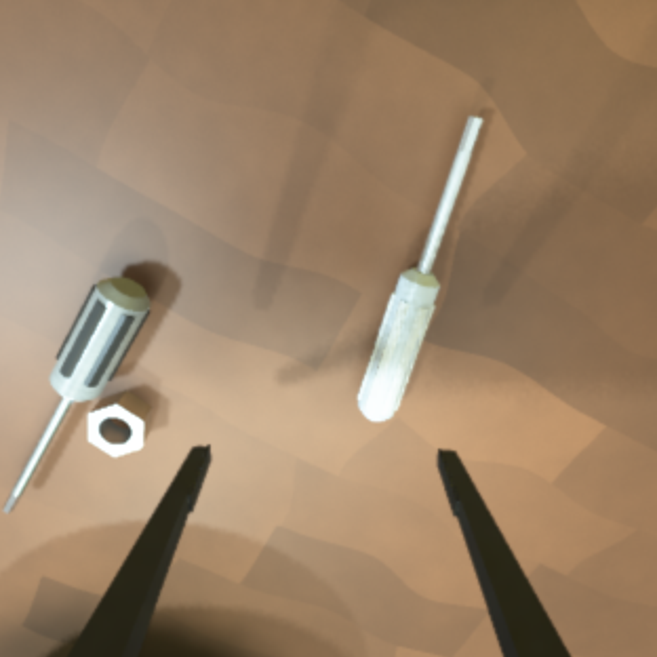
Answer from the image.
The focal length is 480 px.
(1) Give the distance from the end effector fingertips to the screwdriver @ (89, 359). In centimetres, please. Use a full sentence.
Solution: Measured from the fingertips, the screwdriver @ (89, 359) is 8.1 cm away.
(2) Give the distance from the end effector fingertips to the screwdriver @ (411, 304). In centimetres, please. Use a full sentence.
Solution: Measured from the fingertips, the screwdriver @ (411, 304) is 5.5 cm away.
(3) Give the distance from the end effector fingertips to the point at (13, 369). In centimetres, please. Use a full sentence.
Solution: Measured from the fingertips, the point at (13, 369) is 11.8 cm away.
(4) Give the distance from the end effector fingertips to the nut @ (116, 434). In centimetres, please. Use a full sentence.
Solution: Measured from the fingertips, the nut @ (116, 434) is 8.3 cm away.
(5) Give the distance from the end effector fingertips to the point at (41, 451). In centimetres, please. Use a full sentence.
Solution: Measured from the fingertips, the point at (41, 451) is 10.5 cm away.
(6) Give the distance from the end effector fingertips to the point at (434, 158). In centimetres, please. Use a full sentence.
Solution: Measured from the fingertips, the point at (434, 158) is 9.9 cm away.
